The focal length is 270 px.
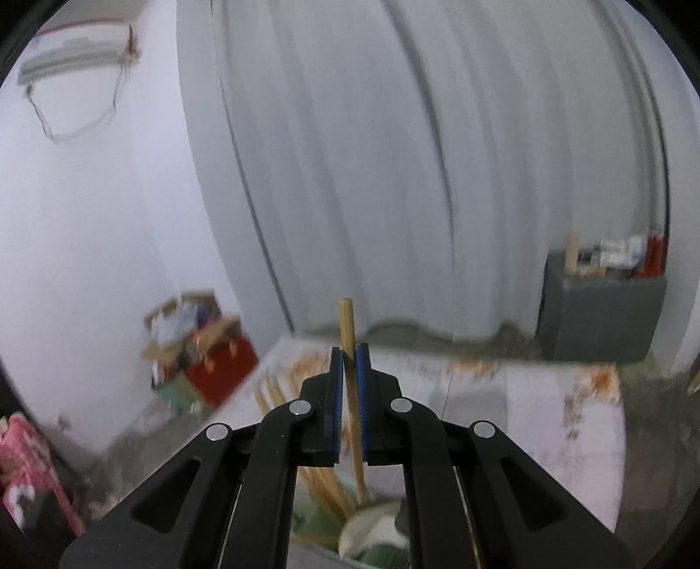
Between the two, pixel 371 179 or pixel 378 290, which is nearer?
pixel 371 179

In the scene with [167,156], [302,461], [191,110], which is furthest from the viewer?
[167,156]

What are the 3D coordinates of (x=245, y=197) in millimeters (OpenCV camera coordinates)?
(-525, -474, 1271)

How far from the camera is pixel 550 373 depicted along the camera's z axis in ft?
1.140

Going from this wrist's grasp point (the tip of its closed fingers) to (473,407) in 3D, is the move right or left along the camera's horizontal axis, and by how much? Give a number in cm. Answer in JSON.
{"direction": "right", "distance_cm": 19.4}

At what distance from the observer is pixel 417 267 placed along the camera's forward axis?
1.163 m

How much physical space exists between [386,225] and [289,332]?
0.866 meters

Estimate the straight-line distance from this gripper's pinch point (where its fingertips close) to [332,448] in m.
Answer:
0.065

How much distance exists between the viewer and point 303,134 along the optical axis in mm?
1073

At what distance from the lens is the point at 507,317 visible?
1.080m

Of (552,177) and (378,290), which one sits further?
(378,290)

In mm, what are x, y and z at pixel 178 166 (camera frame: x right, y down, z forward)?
(-804, -588, 1005)

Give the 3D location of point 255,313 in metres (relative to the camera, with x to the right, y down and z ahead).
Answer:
(-0.472, 0.126, 1.336)

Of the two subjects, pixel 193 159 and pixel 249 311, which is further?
pixel 249 311

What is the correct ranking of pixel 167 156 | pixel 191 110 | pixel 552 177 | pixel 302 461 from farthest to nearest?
1. pixel 167 156
2. pixel 191 110
3. pixel 552 177
4. pixel 302 461

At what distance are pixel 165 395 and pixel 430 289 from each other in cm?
139.3

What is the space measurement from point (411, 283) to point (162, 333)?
1235 millimetres

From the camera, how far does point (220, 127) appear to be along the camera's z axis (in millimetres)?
1072

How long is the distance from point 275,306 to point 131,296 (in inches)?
34.99

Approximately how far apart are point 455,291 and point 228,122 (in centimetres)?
140.0

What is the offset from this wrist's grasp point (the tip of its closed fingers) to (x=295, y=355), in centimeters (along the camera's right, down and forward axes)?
(-12.2, 11.9, 48.4)

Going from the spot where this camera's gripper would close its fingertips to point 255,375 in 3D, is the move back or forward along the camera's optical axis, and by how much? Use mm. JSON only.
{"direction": "forward", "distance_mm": 441}

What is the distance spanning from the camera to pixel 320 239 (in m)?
1.304

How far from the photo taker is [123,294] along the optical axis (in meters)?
1.134

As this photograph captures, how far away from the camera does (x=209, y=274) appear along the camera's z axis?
1231 millimetres

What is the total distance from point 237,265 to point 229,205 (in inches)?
11.70

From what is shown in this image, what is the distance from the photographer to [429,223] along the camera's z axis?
1.039m
